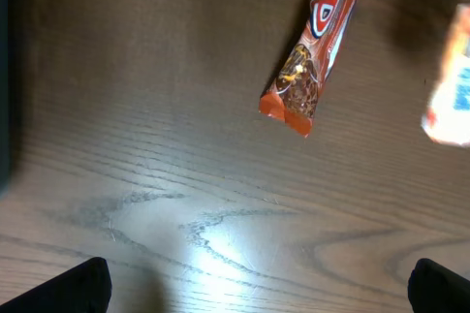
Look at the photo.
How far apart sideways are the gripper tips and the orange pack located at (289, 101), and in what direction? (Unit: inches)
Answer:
right by 1.0 inches
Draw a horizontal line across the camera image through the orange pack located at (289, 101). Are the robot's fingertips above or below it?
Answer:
below
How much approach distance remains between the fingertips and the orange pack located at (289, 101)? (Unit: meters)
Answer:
0.179 meters
